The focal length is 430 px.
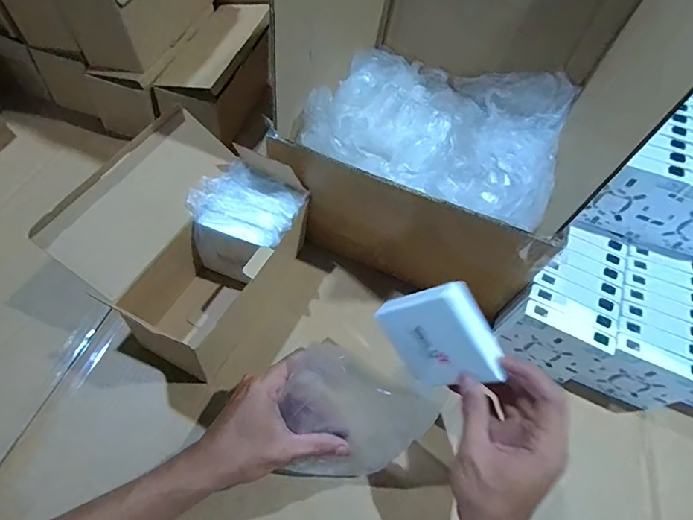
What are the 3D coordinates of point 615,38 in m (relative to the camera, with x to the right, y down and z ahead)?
(0.310, -0.259, 0.535)

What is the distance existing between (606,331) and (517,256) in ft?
0.381

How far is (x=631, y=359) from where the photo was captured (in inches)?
17.26

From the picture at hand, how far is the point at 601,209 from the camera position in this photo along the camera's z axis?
49.7 centimetres

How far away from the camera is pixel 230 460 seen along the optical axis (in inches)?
13.18

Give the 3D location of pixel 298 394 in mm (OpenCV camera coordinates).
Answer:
(-43, 117, 369)

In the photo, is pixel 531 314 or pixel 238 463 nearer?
pixel 238 463

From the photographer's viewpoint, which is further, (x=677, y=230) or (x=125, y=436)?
(x=677, y=230)

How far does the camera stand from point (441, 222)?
17.13 inches

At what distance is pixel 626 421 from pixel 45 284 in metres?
0.666

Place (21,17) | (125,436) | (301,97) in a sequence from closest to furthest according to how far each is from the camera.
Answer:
(125,436) < (301,97) < (21,17)

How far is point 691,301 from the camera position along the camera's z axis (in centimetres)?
48.0

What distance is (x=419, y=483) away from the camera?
1.348ft

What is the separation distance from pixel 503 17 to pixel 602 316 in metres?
0.380

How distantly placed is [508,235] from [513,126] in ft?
0.879

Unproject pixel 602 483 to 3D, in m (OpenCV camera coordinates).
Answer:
(0.247, 0.219, 0.446)

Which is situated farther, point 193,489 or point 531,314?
point 531,314

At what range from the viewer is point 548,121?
0.612 metres

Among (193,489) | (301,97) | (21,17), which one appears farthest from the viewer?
(21,17)

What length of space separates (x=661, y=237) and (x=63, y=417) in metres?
0.654

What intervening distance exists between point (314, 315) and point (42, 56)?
21.13 inches

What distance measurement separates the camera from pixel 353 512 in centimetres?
39.0

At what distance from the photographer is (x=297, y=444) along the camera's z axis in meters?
0.357
